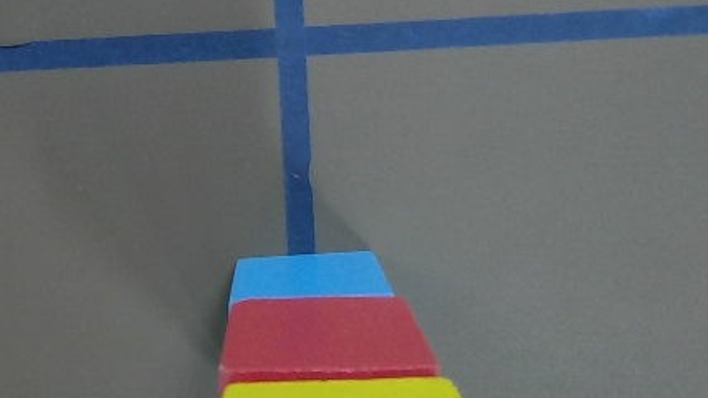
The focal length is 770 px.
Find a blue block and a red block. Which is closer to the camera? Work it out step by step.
Blue block: pixel (311, 278), depth ≈ 24.1 cm
Red block: pixel (328, 339), depth ≈ 19.3 cm
Compare the depths: 19.3 < 24.1
Answer: red block
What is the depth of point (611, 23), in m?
0.265
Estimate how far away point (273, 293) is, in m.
0.229
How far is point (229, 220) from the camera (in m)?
0.270
